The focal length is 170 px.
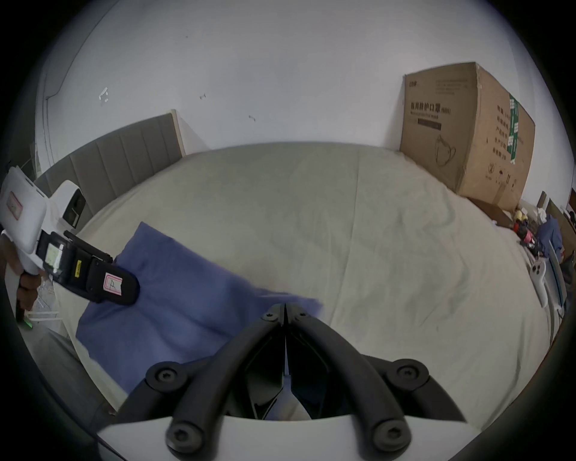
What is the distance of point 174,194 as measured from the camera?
0.46m

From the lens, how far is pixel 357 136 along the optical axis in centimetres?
87.4

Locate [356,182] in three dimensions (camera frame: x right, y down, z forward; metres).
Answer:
(0.185, -0.133, 0.428)

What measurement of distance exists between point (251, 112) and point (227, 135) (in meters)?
0.23

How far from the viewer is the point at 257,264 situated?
0.23 meters

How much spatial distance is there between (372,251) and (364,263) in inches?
1.23

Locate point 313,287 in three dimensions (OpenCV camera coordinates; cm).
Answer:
(3.0, 6.9, 20.0)

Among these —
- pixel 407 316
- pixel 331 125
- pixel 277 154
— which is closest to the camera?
pixel 407 316

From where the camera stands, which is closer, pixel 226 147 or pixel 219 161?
pixel 219 161

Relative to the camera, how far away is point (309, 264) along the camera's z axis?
227 millimetres

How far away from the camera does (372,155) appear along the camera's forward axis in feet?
2.17

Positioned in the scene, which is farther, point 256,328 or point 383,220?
point 383,220

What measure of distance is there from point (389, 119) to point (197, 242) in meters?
1.14

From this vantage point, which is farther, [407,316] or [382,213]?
[382,213]

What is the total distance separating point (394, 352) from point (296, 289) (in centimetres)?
13.8

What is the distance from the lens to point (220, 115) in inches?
35.16

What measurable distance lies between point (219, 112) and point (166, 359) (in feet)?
4.04

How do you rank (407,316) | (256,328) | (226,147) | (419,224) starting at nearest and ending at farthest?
1. (256,328)
2. (407,316)
3. (419,224)
4. (226,147)

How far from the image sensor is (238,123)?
3.030 ft

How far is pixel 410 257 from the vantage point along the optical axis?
0.720 ft

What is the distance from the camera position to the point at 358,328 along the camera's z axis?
0.508 feet

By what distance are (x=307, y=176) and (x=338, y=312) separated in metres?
0.38

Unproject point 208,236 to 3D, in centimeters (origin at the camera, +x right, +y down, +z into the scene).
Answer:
(-14.2, 0.9, 28.6)
